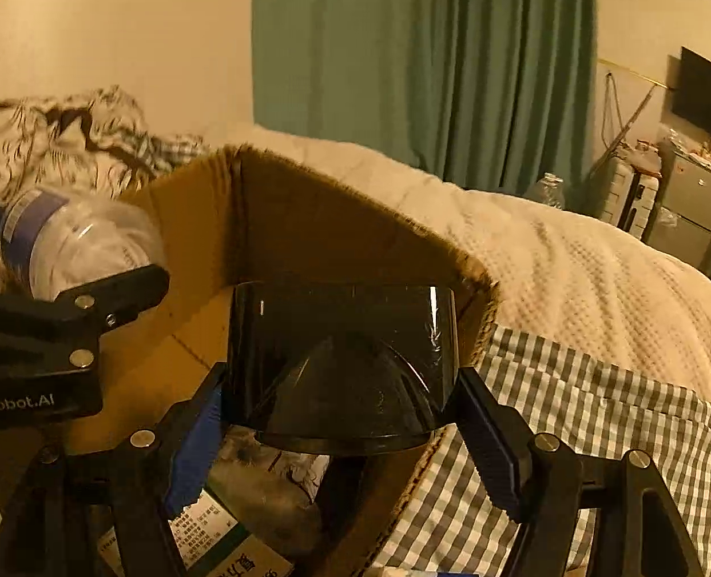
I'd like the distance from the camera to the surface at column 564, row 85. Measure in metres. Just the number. 1.53
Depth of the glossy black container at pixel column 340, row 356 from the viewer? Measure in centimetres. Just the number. 9
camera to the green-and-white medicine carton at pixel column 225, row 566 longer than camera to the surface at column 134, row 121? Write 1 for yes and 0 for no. 0
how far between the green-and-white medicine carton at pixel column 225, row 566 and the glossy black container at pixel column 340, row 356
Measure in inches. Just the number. 5
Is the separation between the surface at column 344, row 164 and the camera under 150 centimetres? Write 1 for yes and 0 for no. 1
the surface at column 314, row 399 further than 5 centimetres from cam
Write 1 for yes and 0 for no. 1
